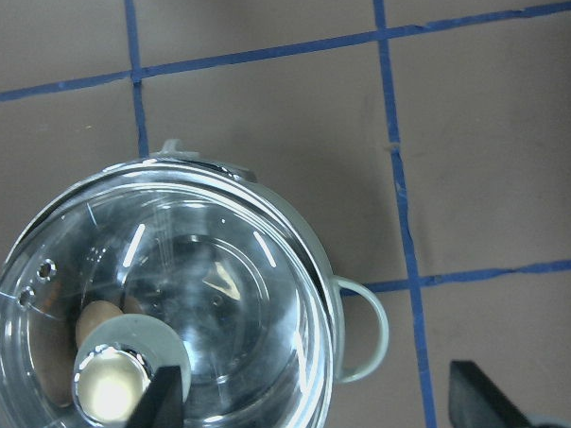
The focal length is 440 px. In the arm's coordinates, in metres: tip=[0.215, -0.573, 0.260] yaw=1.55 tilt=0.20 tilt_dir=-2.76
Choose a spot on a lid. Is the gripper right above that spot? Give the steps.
Lid: at (157, 242)
Where the gripper would land: (314, 313)
Gap right in the image ~ -0.137 m
Gap up in the image ~ 0.051 m
Image right, in the arm's axes = (cos(yaw), sin(yaw)) = (cos(1.55), sin(1.55)) = (0.021, 1.000)
Image up, in the arm's axes = (-sin(yaw), cos(yaw)) = (-1.000, 0.021)
Move = gap right * image right + gap up * image up = -0.137 * (0.021, 1.000) + 0.051 * (-1.000, 0.021) = (-0.054, -0.136) m
Goal = tip + move = (0.215, -0.573) + (-0.054, -0.136) = (0.161, -0.709) m
Distance to move = sqrt((-0.054)**2 + (-0.136)**2) = 0.146 m
Lined up (within 0.02 m)? 0.146 >= 0.02, so no
